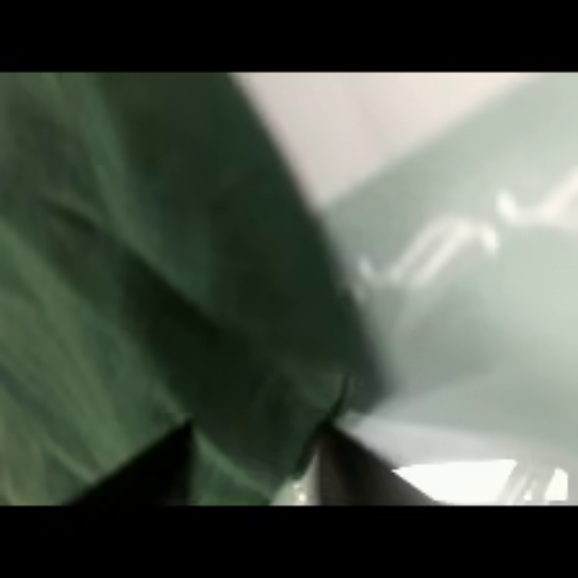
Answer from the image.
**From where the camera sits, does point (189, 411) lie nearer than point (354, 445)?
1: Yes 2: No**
2: No

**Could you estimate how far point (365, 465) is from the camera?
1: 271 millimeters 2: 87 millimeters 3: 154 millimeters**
3: 154 millimeters

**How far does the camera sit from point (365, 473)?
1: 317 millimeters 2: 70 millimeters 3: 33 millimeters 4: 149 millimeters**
4: 149 millimeters

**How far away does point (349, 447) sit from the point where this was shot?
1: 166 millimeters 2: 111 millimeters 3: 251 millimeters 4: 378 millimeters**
1: 166 millimeters

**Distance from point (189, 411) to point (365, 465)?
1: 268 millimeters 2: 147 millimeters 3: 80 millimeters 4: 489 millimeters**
3: 80 millimeters

